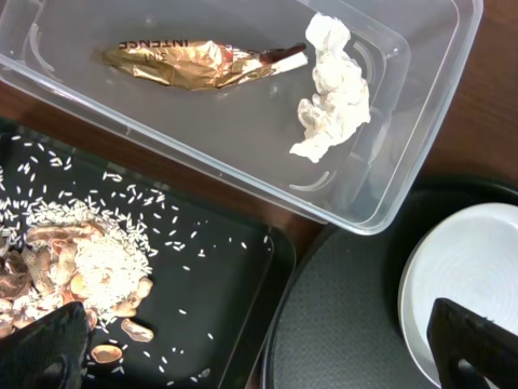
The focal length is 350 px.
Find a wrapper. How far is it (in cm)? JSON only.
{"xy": [194, 65], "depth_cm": 27.8}
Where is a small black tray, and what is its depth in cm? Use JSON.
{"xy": [226, 293], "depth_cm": 31.1}
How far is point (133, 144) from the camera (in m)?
0.300
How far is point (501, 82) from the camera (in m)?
0.358
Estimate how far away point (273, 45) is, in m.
0.314
